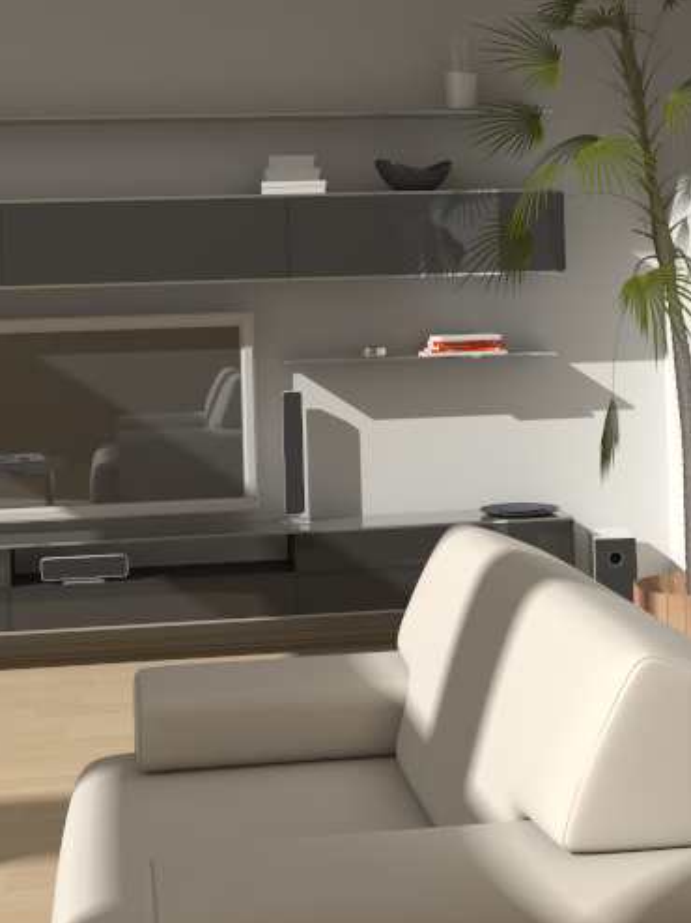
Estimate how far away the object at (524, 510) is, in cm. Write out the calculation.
Edges: (480, 510), (558, 510)
Physical size ≈ 29.0 cm
Apparent size = 558 − 480 = 78 px
Focal length ≈ 1660 px
Distance = focal length × physical size / apparent size = 1660 × 29.0 / 78 = 617.2 cm
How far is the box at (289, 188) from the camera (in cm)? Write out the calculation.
Edges: (260, 188), (326, 187)
Physical size ≈ 24.5 cm
Apparent size = √((326 − 260)² + (188 − 187)²) = 66 px
Distance = focal length × physical size / apparent size = 1660 × 24.5 / 66 = 616.2 cm
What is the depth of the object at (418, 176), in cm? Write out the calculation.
Edges: (374, 164), (452, 166)
Physical size ≈ 28.8 cm
Apparent size = √((452 − 374)² + (166 − 164)²) = 78 px
Distance = focal length × physical size / apparent size = 1660 × 28.8 / 78 = 612.9 cm
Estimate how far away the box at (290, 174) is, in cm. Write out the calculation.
Edges: (264, 173), (320, 172)
Physical size ≈ 20.6 cm
Apparent size = √((320 − 264)² + (173 − 172)²) = 56 px
Distance = focal length × physical size / apparent size = 1660 × 20.6 / 56 = 610.6 cm
